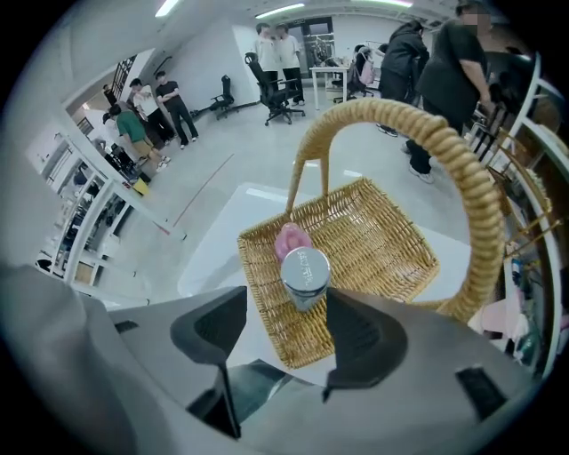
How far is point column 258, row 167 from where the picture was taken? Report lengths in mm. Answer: 1313 mm.
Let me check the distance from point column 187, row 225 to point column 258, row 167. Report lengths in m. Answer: 0.914 m.
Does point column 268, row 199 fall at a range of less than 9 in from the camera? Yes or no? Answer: No.
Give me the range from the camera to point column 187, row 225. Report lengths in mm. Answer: 1113 mm.
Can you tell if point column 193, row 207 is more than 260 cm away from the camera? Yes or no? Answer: No.
